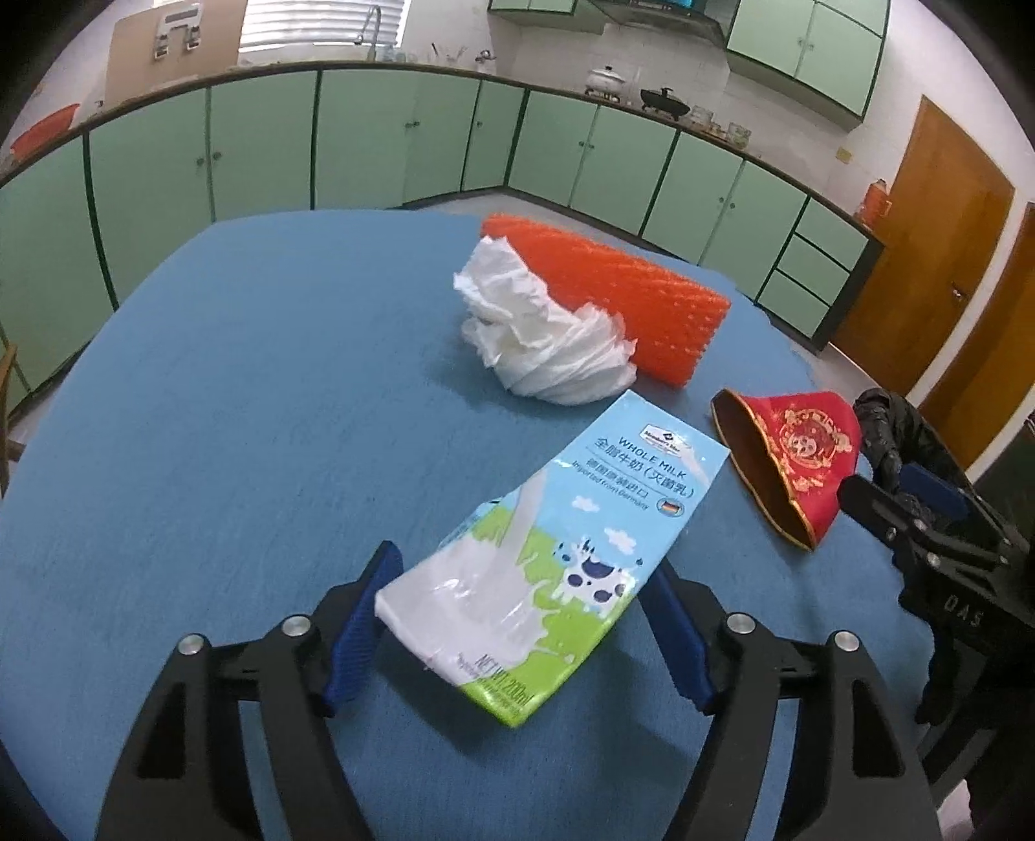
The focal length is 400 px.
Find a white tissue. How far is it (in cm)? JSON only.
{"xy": [544, 351], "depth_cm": 16.3}
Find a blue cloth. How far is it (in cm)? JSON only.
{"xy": [199, 480], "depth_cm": 11.8}
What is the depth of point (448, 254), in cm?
27.2
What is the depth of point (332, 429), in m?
0.150
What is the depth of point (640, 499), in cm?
10.2
